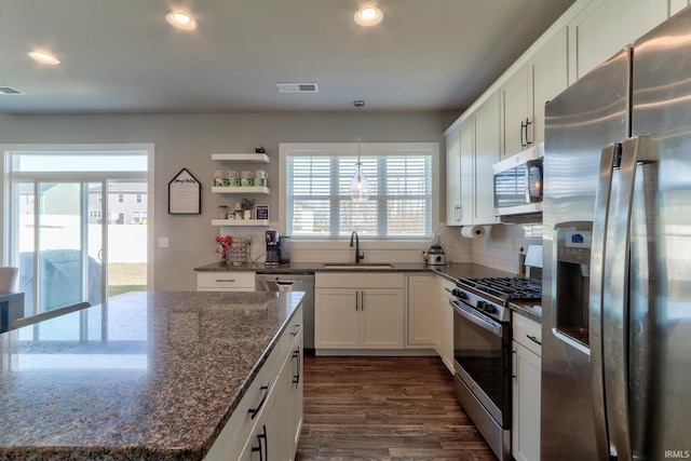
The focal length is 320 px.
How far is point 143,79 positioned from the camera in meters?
2.90

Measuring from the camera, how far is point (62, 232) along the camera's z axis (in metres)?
3.84

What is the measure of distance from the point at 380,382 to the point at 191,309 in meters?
1.79

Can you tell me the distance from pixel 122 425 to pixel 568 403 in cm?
128

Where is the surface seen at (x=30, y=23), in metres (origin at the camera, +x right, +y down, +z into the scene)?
(-2.09, -1.38, 2.12)

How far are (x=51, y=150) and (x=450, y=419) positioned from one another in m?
5.00

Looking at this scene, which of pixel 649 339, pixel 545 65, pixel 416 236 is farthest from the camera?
pixel 416 236

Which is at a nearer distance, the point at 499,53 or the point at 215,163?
the point at 499,53

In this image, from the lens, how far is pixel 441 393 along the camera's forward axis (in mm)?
2488

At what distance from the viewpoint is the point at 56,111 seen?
370cm

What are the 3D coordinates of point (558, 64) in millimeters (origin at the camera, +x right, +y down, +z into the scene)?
(1140, -889, 1701)

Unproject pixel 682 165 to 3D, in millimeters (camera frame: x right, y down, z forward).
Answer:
(713, -137, 672)

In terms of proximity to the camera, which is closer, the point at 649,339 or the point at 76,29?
the point at 649,339

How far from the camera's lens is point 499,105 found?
2377mm

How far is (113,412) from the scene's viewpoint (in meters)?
0.64

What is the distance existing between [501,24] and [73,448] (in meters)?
2.79

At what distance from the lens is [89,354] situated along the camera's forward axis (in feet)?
3.10

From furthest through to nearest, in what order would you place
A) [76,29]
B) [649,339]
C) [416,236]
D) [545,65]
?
1. [416,236]
2. [76,29]
3. [545,65]
4. [649,339]

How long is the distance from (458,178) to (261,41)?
7.08ft

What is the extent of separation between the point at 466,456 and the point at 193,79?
3.55m

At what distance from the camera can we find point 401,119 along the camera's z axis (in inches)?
146

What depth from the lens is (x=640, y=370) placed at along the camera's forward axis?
75cm

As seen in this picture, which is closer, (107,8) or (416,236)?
(107,8)
